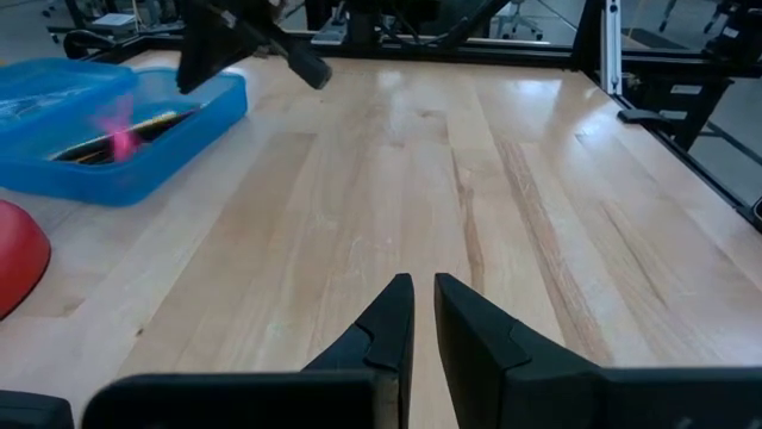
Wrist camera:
In this image, is the blue supply box seen at 54,111 less than 20 cm from the tips of the fingers?
1. Yes
2. No
2. No
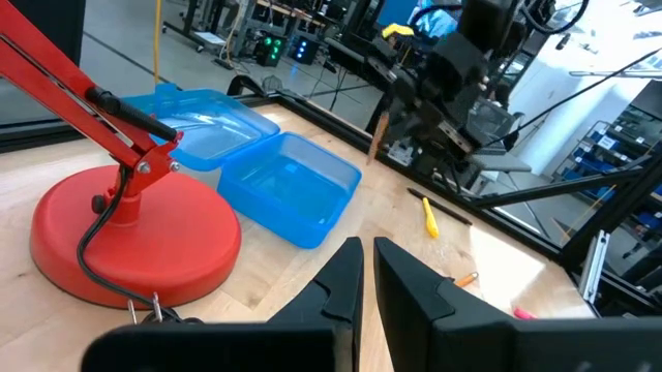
In this image, is the orange pencil seen at 472,277 less than 30 cm from the tips of the fingers?
1. Yes
2. No
2. No
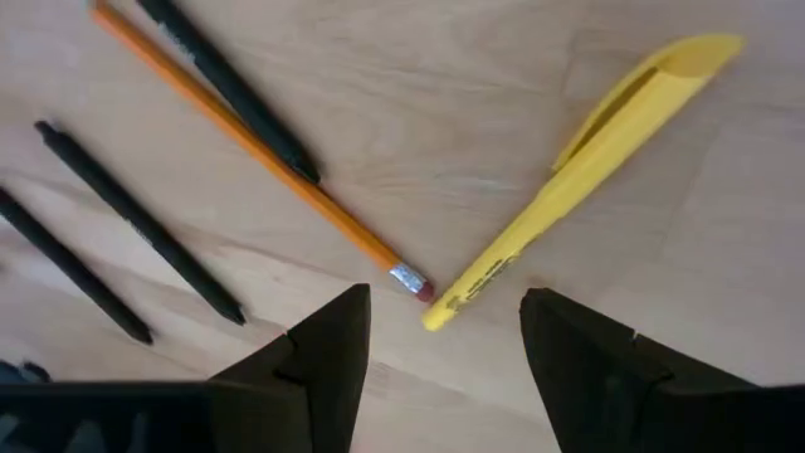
In this image, is the yellow marker seen at 658,87 less than 3 cm from the tips of the fingers?
1. No
2. Yes
1. No
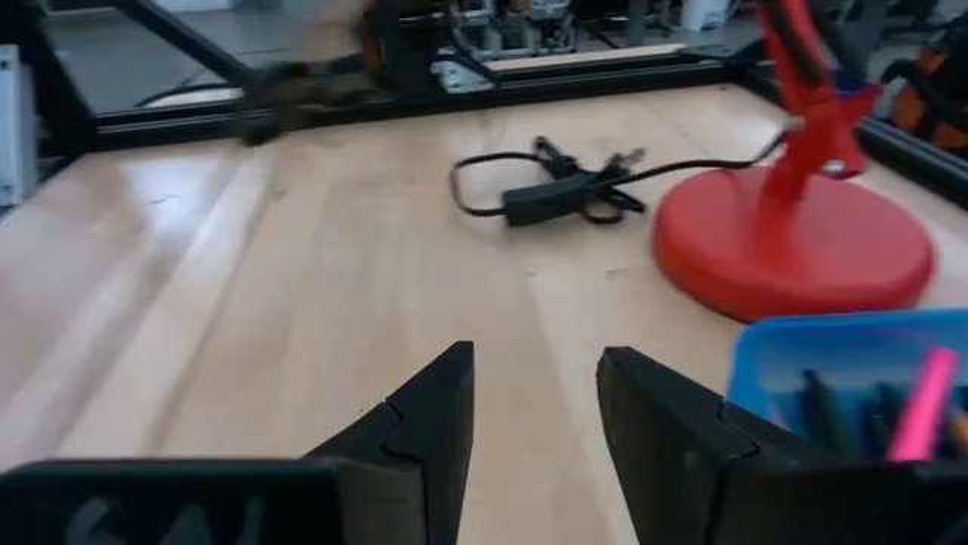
In this image, is the pink pen seen at 923,415 less than 30 cm from the tips of the fingers?
1. No
2. Yes
2. Yes
